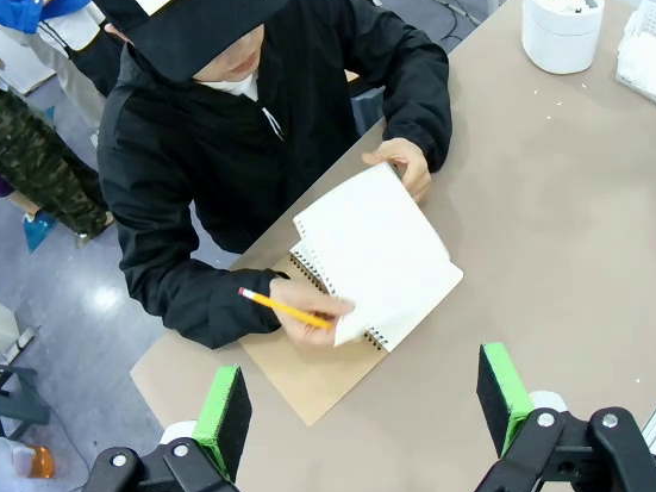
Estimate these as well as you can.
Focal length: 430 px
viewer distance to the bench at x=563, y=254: 522 mm
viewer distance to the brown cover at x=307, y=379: 548 mm
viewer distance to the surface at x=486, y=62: 685 mm
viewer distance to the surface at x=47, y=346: 1773 mm
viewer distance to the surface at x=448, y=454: 466 mm
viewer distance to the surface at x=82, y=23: 1307 mm
